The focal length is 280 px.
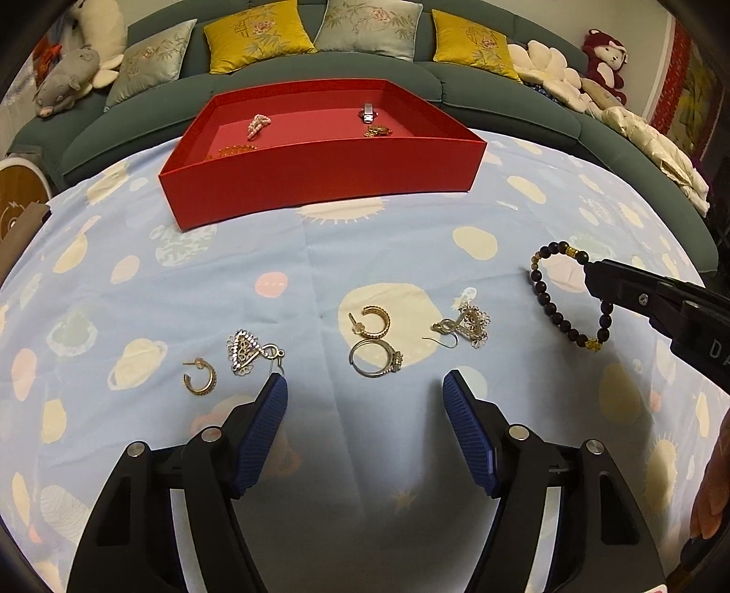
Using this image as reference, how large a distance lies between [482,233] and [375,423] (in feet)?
0.50

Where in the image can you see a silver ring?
(375,360)

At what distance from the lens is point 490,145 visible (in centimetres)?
29.9

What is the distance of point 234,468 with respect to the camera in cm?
6.3

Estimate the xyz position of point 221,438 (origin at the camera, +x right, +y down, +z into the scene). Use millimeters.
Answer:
(-43, 39, 69)

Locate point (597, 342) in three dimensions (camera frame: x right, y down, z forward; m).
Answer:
(0.141, 0.022, 0.129)

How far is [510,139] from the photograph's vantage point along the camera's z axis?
33.1cm

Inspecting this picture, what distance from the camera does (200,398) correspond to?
0.369 feet

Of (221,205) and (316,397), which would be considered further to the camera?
(221,205)

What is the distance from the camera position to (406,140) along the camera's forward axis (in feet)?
0.55

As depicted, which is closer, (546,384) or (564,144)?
(546,384)

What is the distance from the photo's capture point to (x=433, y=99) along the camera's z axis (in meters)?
0.69

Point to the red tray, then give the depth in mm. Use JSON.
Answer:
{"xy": [319, 183], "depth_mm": 179}

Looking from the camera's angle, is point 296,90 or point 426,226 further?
point 296,90

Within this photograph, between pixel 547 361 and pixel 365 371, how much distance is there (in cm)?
10.5

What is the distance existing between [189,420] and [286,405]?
50 mm

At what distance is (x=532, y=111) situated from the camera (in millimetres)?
721

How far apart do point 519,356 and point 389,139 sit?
157 mm

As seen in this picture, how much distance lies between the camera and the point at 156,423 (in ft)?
0.33
